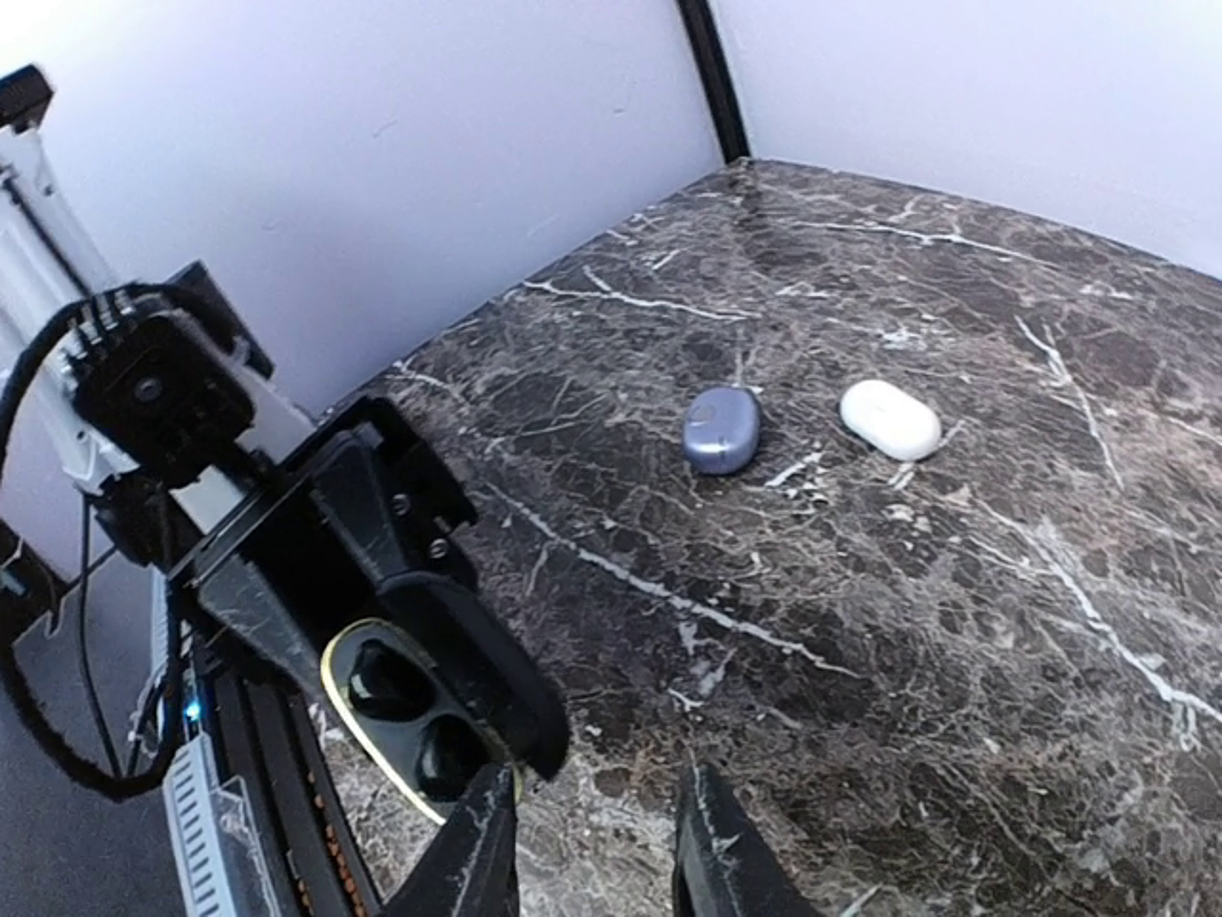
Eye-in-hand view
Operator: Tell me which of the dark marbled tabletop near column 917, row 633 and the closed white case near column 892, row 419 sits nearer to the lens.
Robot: It looks like the dark marbled tabletop is nearer.
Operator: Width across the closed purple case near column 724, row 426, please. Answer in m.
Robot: Around 0.046 m across.
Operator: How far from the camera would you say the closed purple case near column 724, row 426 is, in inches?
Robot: I'd say 15.0 in.
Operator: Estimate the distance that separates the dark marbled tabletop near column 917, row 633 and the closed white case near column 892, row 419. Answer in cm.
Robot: About 12.8 cm apart.
